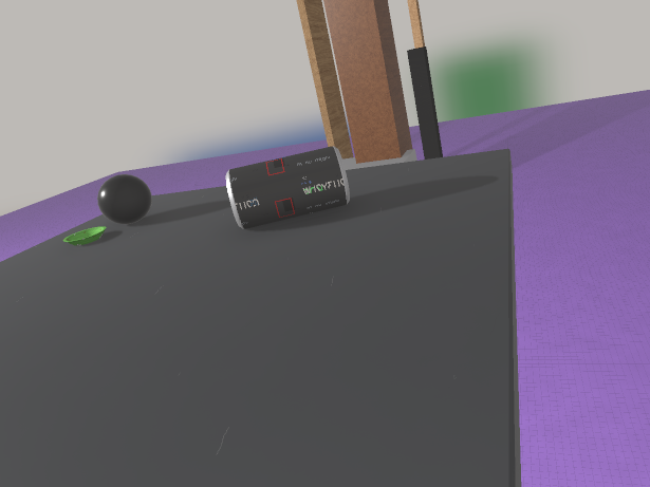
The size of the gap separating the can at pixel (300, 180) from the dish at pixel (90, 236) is 8 in.
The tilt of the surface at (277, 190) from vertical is 11 degrees.
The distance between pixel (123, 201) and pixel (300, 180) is 11 in.
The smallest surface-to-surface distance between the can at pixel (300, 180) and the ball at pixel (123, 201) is 7 in.
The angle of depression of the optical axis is 20 degrees.
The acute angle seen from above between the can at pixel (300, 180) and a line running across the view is 7 degrees.
